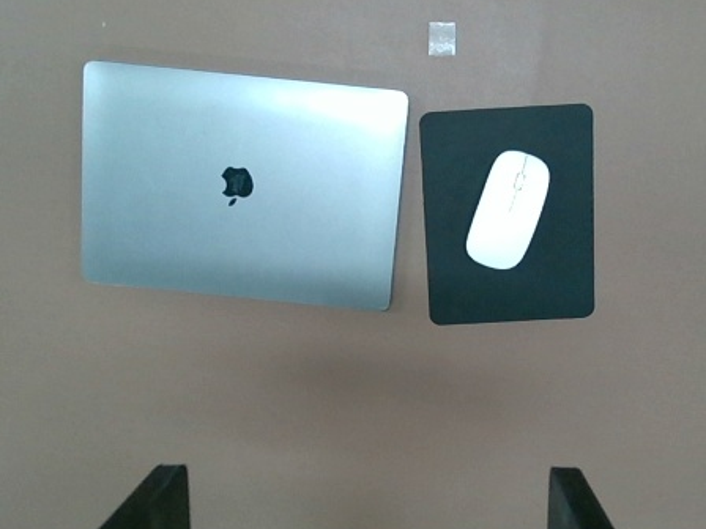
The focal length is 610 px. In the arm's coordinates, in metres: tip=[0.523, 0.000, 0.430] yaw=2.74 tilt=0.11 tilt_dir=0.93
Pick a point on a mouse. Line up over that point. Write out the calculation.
Mouse: at (503, 227)
Spot straight below the gripper: (409, 228)
Gap right in the image ≈ 0.091 m
Gap up in the image ≈ 0.001 m
Image right, in the arm's axes = (cos(yaw), sin(yaw)) = (cos(2.74), sin(2.74)) = (-0.920, 0.391)
Image up, in the arm's axes = (-sin(yaw), cos(yaw)) = (-0.391, -0.920)
Move = gap right × image right + gap up × image up = 0.091 × (-0.920, 0.391) + 0.001 × (-0.391, -0.920) = (-0.084, 0.035) m
Goal = tip + move = (0.523, 0.000) + (-0.084, 0.035) = (0.439, 0.035) m
Distance to move = √((-0.084)² + 0.035²) = 0.091 m
Lined up already (within 0.02 m)? 0.091 ≥ 0.02, so no
